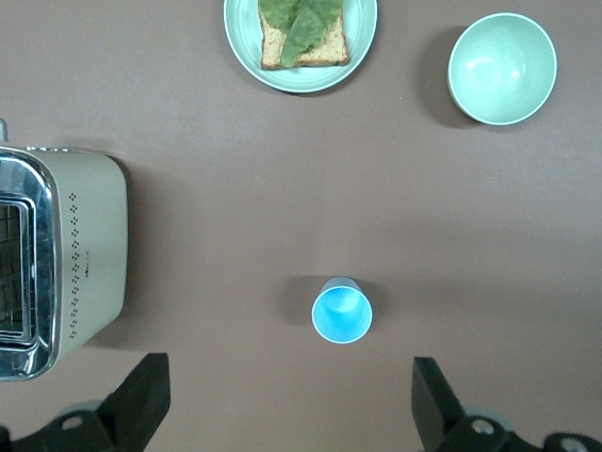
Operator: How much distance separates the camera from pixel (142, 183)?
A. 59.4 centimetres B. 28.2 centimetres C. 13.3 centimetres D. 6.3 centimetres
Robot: A
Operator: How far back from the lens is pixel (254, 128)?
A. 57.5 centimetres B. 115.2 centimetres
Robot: A
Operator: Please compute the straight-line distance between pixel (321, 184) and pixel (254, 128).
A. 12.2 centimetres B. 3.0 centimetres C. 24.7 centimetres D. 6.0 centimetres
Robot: A
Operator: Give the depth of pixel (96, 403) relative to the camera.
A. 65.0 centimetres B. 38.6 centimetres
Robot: A
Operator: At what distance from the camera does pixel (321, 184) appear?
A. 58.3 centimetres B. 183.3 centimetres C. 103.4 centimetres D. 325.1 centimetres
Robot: A
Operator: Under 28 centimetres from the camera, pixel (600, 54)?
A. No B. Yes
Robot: A
